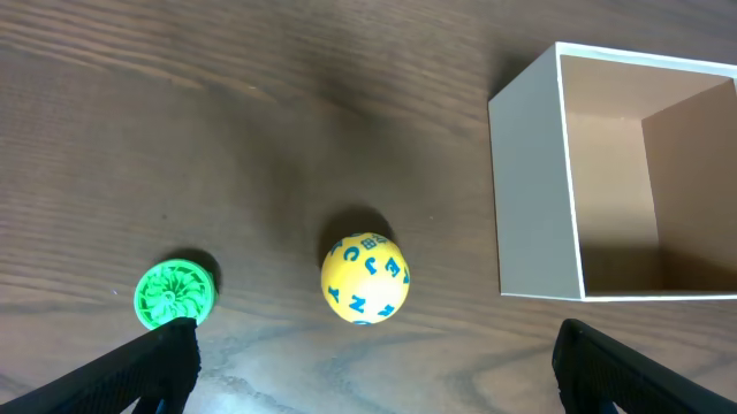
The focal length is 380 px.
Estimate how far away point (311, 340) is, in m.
0.30
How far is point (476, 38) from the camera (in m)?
0.38
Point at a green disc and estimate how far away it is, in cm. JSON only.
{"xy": [174, 291], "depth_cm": 25.8}
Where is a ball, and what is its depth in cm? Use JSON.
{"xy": [365, 280], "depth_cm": 25.1}
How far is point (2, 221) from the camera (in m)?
0.27
